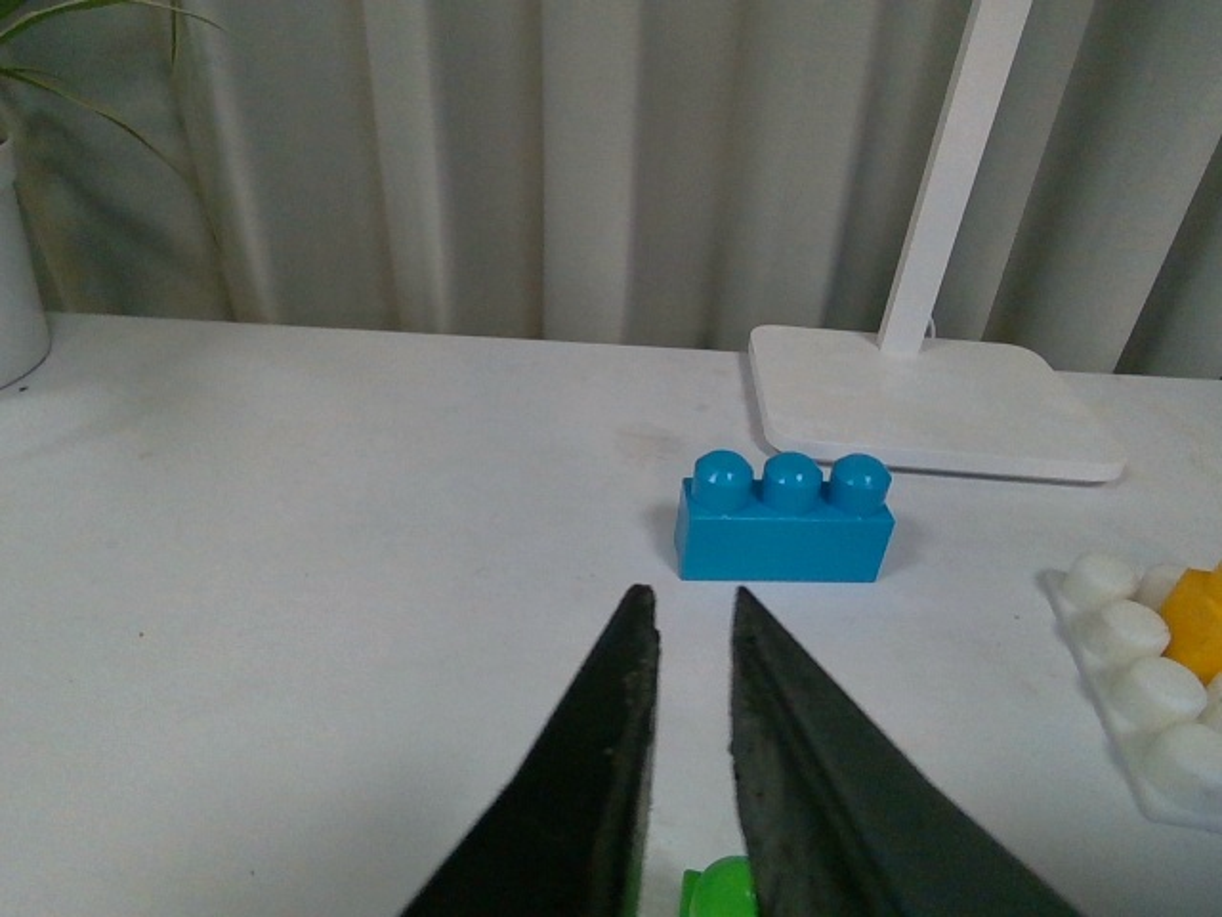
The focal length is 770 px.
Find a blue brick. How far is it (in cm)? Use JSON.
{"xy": [787, 518], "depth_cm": 35.0}
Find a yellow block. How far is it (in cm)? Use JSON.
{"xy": [1196, 621], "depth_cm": 31.5}
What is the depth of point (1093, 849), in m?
0.267
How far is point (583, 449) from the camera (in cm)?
46.5
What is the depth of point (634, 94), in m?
0.540
